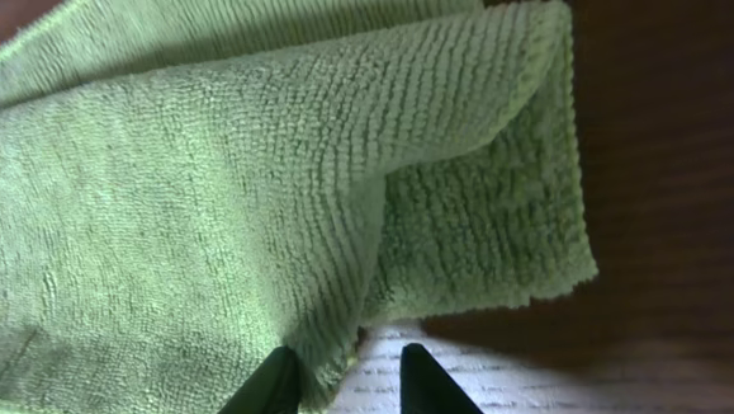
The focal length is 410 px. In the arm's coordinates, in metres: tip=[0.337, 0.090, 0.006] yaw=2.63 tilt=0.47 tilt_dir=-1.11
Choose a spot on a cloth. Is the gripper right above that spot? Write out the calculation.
Cloth: pixel (254, 175)
Spot straight below the gripper: (341, 378)
Offset right in the image ≈ -0.020 m
Offset up in the image ≈ 0.046 m
Image right, in the arm's axes = (cos(yaw), sin(yaw)) = (cos(2.63), sin(2.63)) = (-0.872, 0.490)
Image up, in the arm's axes = (-sin(yaw), cos(yaw)) = (-0.490, -0.872)
Move = offset right * image right + offset up * image up = -0.020 * (-0.872, 0.490) + 0.046 * (-0.490, -0.872) = (-0.005, -0.050) m
New position = tip + move = (0.337, 0.090) + (-0.005, -0.050) = (0.332, 0.040) m
Length of the move = sqrt((-0.005)^2 + (-0.050)^2) = 0.050 m
Lined up (within 0.02 m)? 0.050 >= 0.02, so no
